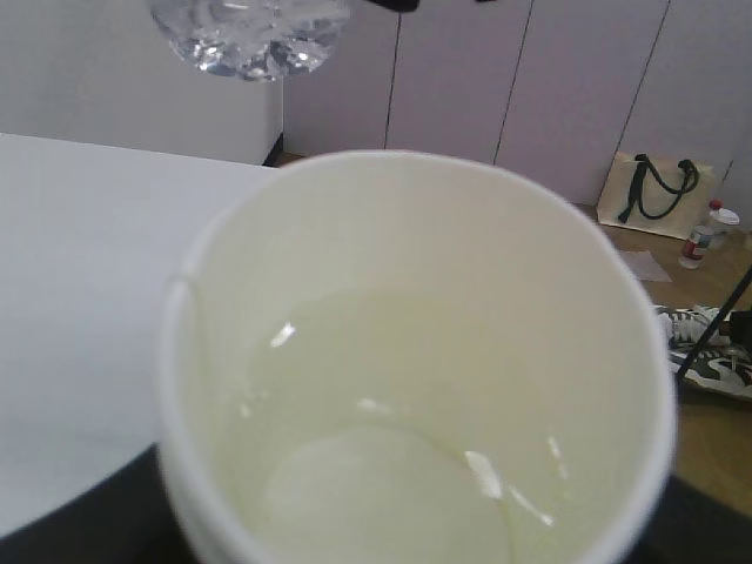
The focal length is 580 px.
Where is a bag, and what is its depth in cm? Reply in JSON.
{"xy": [656, 196], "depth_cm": 213.0}
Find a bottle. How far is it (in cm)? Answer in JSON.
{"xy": [696, 247], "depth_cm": 207.6}
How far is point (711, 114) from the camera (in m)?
2.001
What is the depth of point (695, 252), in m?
2.063
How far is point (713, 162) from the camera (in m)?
2.093
